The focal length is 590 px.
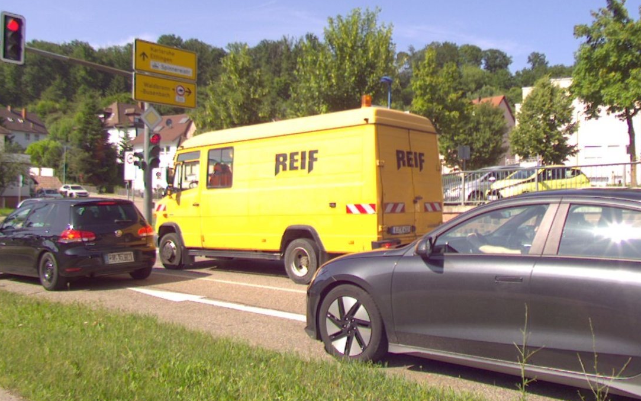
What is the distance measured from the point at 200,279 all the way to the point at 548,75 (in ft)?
114

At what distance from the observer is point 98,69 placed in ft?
61.2

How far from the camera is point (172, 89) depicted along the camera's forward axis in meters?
20.1

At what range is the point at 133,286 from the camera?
1014 centimetres

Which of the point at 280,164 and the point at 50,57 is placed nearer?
the point at 280,164

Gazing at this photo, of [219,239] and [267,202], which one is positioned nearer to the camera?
[267,202]

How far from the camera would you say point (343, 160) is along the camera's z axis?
9.21 metres

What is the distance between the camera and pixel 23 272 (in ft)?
33.2

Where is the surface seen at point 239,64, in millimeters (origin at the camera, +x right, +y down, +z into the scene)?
(-4328, -7158, 32075)

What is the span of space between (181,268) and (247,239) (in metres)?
2.15

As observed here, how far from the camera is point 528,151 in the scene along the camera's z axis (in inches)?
1511

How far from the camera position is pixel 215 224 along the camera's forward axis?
36.9 feet

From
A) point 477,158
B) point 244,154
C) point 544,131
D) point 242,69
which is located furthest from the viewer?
point 477,158

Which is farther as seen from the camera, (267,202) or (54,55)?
(54,55)

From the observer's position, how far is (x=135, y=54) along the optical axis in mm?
19258

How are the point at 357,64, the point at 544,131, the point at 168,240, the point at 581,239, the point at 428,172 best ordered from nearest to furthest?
the point at 581,239, the point at 428,172, the point at 168,240, the point at 357,64, the point at 544,131

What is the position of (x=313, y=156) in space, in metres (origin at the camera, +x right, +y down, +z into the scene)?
(-0.09, -0.70, 9.65)

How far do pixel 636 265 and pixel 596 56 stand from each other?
45.5ft

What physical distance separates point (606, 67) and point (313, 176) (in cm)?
1119

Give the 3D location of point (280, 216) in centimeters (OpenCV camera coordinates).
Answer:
(-66, 26, 1009)

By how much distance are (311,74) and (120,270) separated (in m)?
13.4

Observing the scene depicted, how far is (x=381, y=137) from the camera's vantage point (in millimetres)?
8934

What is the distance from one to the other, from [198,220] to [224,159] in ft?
4.07
